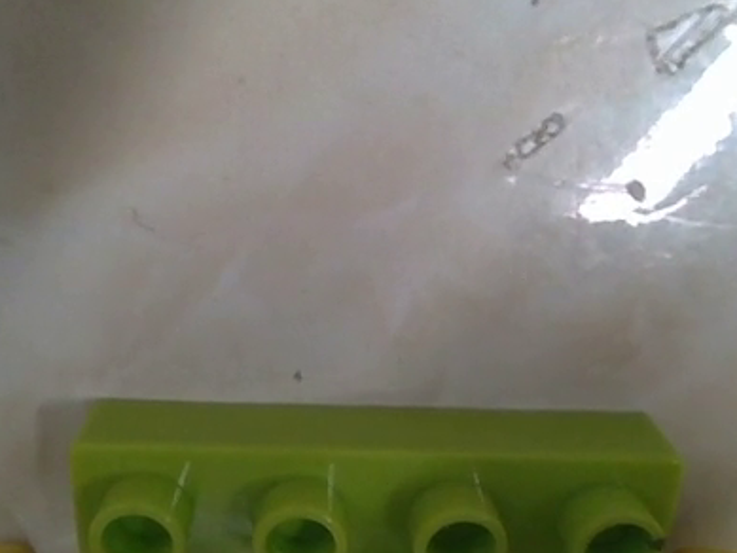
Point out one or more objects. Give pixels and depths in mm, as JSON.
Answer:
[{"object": "lone brick", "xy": [368, 538], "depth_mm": 78}]

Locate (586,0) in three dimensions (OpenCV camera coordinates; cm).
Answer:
(2.0, -2.5, 7.0)

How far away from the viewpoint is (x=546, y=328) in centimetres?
8.1

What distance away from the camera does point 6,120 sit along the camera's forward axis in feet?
0.233

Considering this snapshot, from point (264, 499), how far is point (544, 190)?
4.2cm

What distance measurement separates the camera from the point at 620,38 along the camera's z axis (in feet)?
0.235

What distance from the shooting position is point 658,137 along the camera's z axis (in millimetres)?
75

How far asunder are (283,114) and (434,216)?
0.060ft

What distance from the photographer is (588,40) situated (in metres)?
0.071

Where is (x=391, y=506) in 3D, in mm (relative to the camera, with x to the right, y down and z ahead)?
(2, 24, 77)

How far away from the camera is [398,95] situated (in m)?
0.072

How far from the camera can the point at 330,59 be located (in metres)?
0.071

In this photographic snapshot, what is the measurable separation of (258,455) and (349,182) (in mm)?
29

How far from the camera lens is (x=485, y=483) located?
7.7cm

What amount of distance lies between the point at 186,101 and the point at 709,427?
0.223 ft
